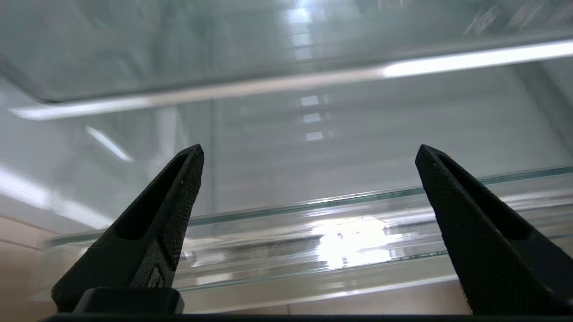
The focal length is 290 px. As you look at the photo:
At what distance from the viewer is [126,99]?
15.4cm

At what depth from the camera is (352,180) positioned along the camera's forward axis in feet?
0.963

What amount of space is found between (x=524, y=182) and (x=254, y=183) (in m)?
0.277

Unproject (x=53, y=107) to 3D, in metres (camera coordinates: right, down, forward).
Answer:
(-0.124, -0.028, 0.153)

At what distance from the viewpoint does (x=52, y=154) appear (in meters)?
0.186

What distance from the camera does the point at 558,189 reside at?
0.961ft

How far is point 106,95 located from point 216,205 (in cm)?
16.5

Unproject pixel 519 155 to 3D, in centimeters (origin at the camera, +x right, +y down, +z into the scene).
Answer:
(24.1, -0.4, 29.1)

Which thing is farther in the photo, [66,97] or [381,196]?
[381,196]

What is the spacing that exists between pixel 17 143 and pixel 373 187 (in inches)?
10.84

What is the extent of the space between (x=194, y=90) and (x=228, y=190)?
0.526 feet

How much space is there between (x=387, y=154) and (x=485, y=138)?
103 mm

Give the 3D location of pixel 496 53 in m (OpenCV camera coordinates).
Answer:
(0.108, -0.054, 0.146)

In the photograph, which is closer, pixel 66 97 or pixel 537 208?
pixel 66 97

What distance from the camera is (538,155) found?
290 millimetres

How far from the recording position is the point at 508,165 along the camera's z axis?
28.9 centimetres

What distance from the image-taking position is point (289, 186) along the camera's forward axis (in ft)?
0.967

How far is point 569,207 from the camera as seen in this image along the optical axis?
0.985 ft

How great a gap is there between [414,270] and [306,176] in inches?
5.83

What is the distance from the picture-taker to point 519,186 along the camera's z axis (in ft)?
0.951
